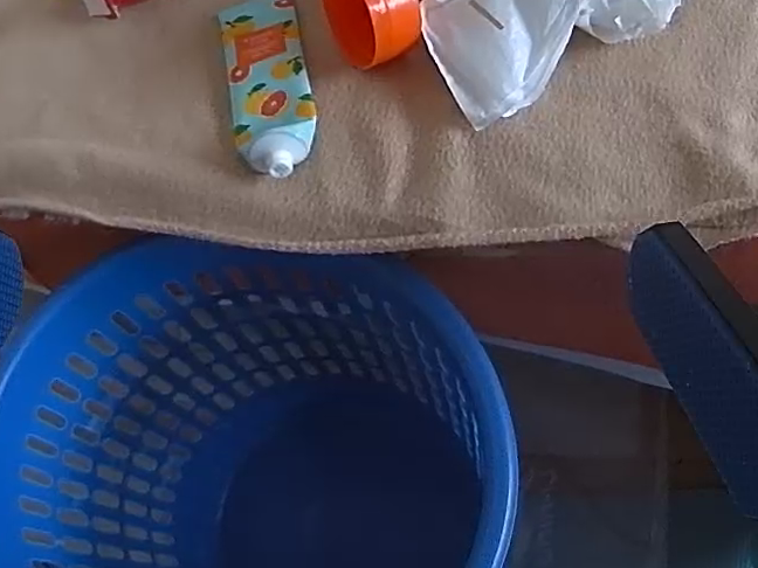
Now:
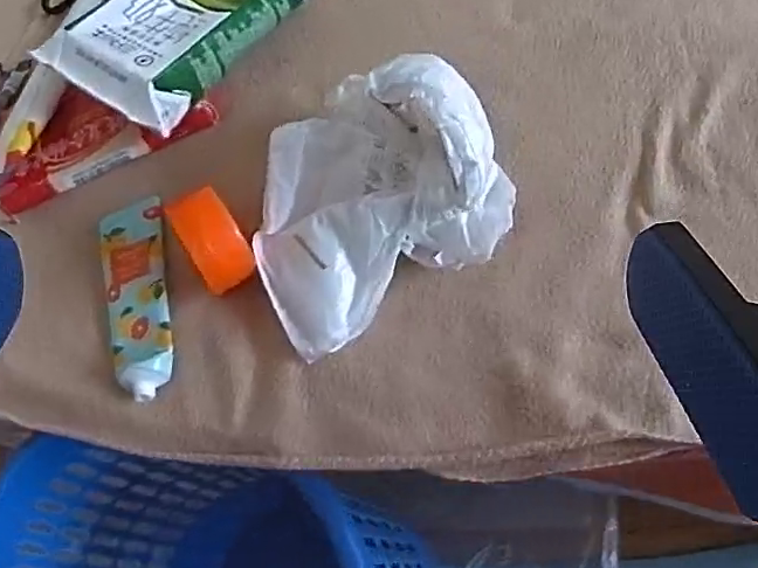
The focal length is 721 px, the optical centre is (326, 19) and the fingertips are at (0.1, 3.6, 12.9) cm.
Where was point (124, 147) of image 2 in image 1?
out of view
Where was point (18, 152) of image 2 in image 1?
out of view
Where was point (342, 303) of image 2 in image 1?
[518, 65]
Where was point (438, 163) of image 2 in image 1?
out of view
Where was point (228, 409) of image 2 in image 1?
[378, 187]
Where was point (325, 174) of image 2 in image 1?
out of view
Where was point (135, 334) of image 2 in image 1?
[266, 111]
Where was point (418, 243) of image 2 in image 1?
[595, 12]
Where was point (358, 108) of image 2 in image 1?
out of view
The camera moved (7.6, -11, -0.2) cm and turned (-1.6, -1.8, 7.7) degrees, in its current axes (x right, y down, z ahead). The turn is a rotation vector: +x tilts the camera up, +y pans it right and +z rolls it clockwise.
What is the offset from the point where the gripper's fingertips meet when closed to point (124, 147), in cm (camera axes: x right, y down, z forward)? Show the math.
Match in image 1: out of view, so can't triangulate
Estimated depth ≈ 35.2 cm
Right of the camera ≈ -10.2 cm
Down from the camera ≈ 6.5 cm
From the fingertips = (right, down, depth) − fingertips = (-10.2, 6.5, 35.2) − (0.1, 3.6, 12.9) = (-10.3, 2.9, 22.3) cm
Would the fingertips close on that exact spot? no
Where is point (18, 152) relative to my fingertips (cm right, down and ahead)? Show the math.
Match in image 1: out of view, so can't triangulate
Estimated depth ≈ 33.9 cm
Right of the camera ≈ -15.7 cm
Down from the camera ≈ 6.8 cm
From the fingertips = (right, down, depth) − fingertips = (-15.7, 6.8, 33.9) − (0.1, 3.6, 12.9) = (-15.8, 3.2, 21.0) cm
Would the fingertips close on that exact spot? no
